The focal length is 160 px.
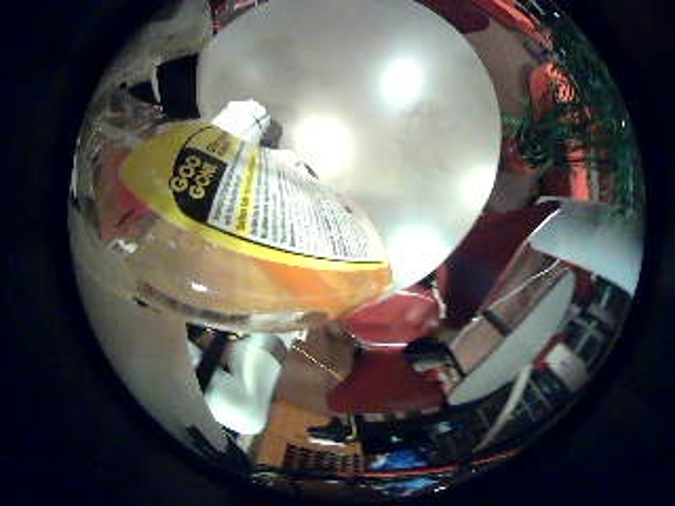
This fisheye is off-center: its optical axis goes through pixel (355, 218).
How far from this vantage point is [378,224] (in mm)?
260

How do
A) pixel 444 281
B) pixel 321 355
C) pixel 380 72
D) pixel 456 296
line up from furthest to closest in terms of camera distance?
pixel 321 355 > pixel 444 281 > pixel 456 296 > pixel 380 72

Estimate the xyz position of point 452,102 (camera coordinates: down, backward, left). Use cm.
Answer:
(-21.5, -24.0, -17.9)

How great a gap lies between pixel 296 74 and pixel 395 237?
1.197ft

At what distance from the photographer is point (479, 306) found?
0.843ft

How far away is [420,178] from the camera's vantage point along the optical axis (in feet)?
0.830

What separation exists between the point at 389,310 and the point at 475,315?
0.438 meters

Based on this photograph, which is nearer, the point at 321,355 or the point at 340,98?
the point at 340,98

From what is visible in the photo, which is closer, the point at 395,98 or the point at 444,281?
the point at 395,98

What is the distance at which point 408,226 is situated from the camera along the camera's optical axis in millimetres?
260

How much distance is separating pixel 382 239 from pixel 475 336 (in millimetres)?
1733

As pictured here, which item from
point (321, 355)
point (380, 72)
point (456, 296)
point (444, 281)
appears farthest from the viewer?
point (321, 355)

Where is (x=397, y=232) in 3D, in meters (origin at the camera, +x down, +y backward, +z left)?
(0.033, -0.261, -0.063)

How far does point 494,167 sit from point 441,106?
0.518 feet

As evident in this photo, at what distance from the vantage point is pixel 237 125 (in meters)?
0.166

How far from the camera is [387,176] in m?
0.253

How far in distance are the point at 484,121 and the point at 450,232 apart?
242 millimetres

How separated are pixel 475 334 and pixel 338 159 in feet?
6.094

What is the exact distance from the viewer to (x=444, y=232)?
260mm

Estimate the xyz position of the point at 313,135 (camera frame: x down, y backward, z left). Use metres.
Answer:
(-0.130, -0.247, 0.079)

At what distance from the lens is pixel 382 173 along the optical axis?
253 millimetres

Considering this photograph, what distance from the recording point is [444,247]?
0.861 ft

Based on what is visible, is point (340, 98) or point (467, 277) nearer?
point (340, 98)
